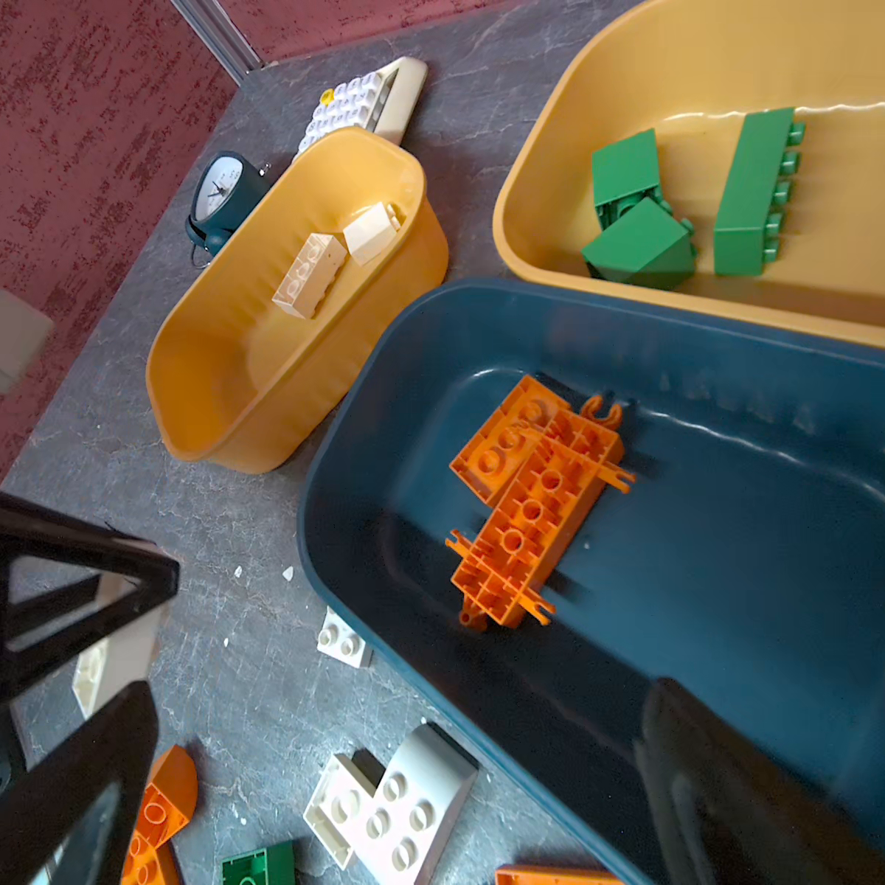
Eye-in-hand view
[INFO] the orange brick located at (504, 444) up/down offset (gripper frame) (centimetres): down by 3.6
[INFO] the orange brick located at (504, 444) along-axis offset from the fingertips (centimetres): 17.5
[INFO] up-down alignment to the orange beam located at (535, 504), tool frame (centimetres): down by 4.5
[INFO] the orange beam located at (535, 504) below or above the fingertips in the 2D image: above
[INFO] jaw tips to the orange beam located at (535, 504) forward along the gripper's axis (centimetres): 13.5
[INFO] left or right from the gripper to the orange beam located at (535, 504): right
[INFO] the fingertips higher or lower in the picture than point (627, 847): higher
